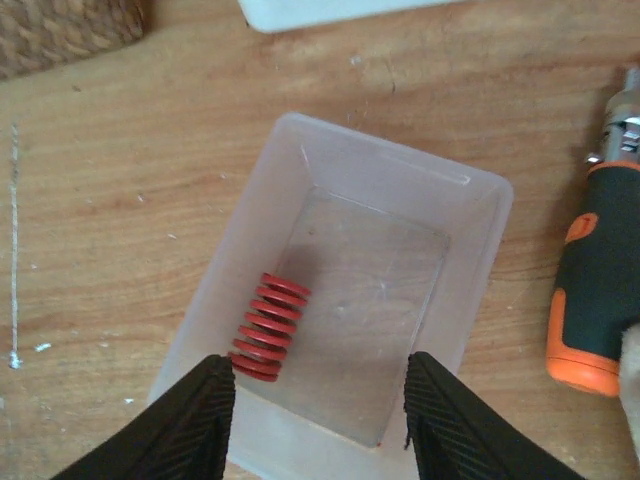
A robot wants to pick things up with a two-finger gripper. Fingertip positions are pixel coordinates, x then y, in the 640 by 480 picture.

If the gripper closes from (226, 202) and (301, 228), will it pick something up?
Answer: Yes

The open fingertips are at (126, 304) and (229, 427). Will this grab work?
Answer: No

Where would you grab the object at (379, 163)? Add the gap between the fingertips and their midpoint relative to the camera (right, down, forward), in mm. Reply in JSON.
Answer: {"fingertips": [[243, 176], [336, 300]], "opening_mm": 83, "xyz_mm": [-15, -1, 199]}

